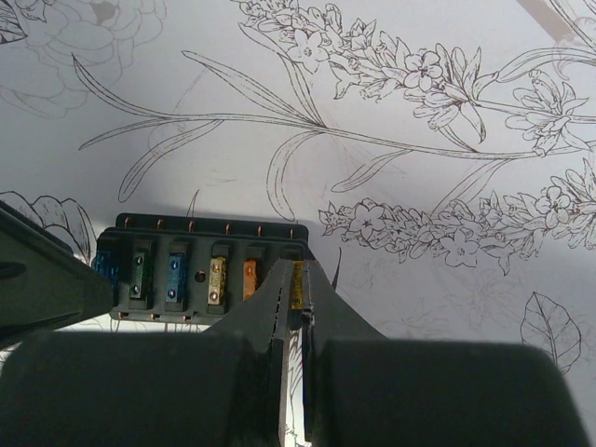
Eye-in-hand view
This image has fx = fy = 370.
What's the depth of pixel (1,114) in this frame? Measure in centimeters. 18.4 centimeters.
What's the depth of pixel (13,289) in this frame? Measure in centimeters. 11.5 centimeters.
What's the depth of pixel (22,25) in this frame? Measure in centimeters. 18.5 centimeters.
What's the depth of pixel (412,291) in this frame? Measure in centimeters. 19.1 centimeters.
